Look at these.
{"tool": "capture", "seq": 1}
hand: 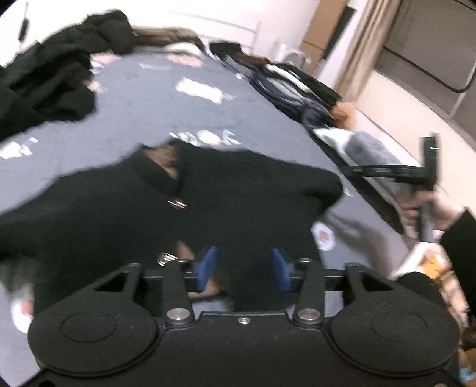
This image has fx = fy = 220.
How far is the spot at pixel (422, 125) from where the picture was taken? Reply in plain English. Looking through the camera, the spot at pixel (422, 125) is about 114 centimeters away.
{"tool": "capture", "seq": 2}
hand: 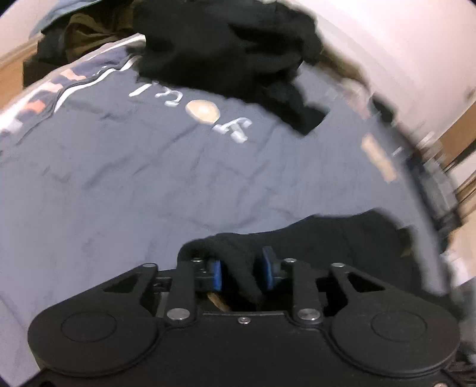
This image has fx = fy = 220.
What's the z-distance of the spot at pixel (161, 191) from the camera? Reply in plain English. The spot at pixel (161, 191) lies at roughly 23 centimeters from the camera.
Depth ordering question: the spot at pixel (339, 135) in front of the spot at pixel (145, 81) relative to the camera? No
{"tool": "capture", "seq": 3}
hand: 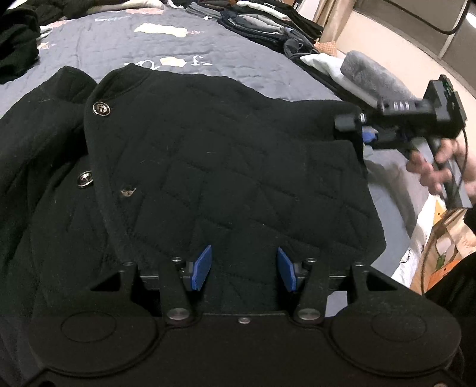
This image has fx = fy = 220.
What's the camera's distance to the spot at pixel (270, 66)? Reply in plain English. The distance between the lens and the spot at pixel (270, 66) is 53 centimeters.
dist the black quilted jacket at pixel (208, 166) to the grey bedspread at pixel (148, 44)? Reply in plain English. A string stretched from the black quilted jacket at pixel (208, 166) to the grey bedspread at pixel (148, 44) would measure 51 centimeters.
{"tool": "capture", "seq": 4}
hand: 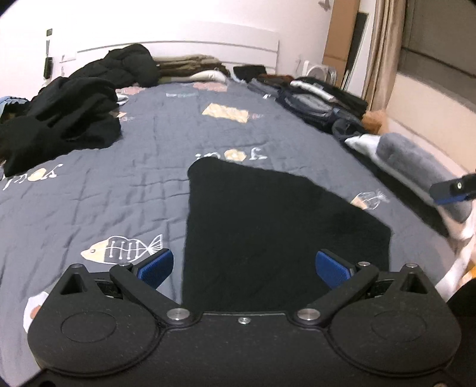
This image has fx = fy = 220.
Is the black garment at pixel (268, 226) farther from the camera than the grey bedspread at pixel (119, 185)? No
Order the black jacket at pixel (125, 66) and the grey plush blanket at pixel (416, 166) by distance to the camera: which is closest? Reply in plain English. In the depth comparison of the black jacket at pixel (125, 66) and the grey plush blanket at pixel (416, 166), the closer one is the grey plush blanket.
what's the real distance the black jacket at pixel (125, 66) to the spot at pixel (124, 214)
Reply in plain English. The Euclidean distance from the black jacket at pixel (125, 66) to the spot at pixel (124, 214) measures 129 centimeters.
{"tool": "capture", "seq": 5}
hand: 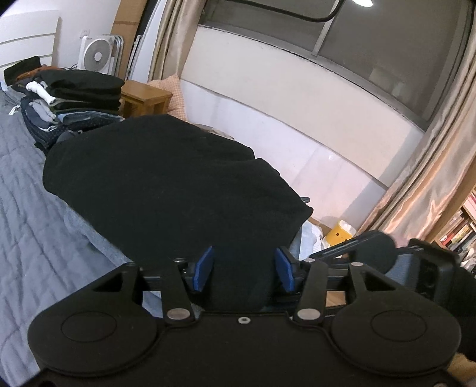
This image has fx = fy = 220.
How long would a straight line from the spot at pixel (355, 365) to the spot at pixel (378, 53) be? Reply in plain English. The spot at pixel (355, 365) and the spot at pixel (378, 53) sit about 130 centimeters from each other.
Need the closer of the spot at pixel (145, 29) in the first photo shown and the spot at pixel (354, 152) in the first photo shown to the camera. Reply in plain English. Comparing how far the spot at pixel (145, 29) in the first photo shown and the spot at pixel (354, 152) in the first photo shown are from the camera, the nearer is the spot at pixel (354, 152) in the first photo shown.
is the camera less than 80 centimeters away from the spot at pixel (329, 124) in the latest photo No
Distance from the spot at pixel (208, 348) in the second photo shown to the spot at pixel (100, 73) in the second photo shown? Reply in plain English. The segment joining the spot at pixel (100, 73) in the second photo shown and the spot at pixel (208, 348) in the second photo shown has a length of 40 centimeters.
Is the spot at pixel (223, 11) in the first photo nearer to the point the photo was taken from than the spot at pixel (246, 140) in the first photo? No
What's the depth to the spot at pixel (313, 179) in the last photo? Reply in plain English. The camera is separated from the spot at pixel (313, 179) in the last photo by 122 centimeters.
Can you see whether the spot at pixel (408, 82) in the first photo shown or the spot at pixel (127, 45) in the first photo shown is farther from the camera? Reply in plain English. Of the two, the spot at pixel (408, 82) in the first photo shown and the spot at pixel (127, 45) in the first photo shown, the farther is the spot at pixel (408, 82) in the first photo shown.
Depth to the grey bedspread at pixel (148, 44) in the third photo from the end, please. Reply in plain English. The grey bedspread at pixel (148, 44) in the third photo from the end sits 44 centimeters from the camera.
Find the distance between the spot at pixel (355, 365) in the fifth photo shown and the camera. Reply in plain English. Along the camera's viewing axis, the spot at pixel (355, 365) in the fifth photo shown is 4 centimeters out.
